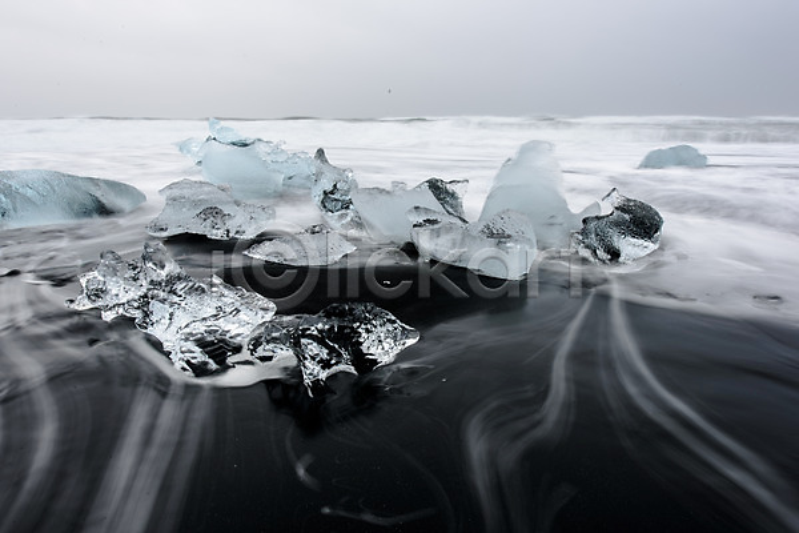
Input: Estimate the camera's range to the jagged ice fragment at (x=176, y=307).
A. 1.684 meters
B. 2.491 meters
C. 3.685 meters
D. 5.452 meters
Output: A.
